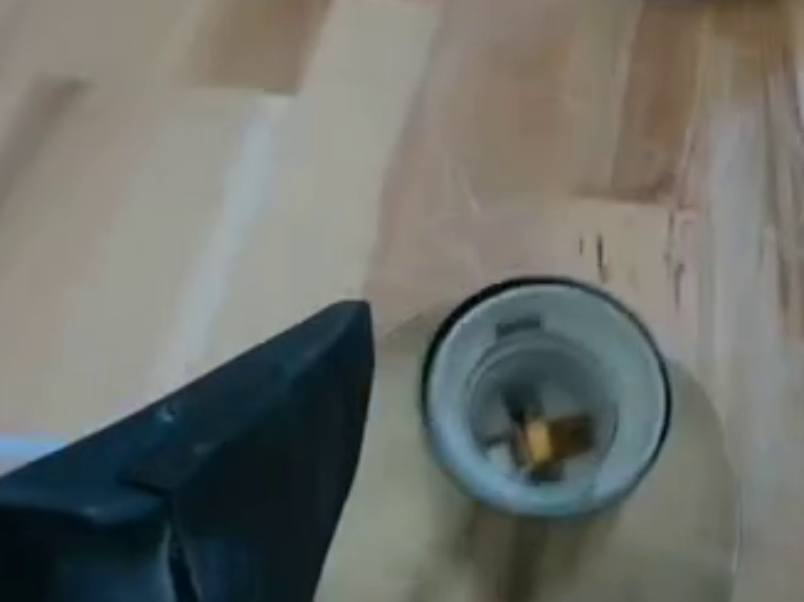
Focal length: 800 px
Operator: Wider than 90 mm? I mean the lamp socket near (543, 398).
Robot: No.
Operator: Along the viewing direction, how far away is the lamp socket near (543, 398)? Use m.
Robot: 0.131
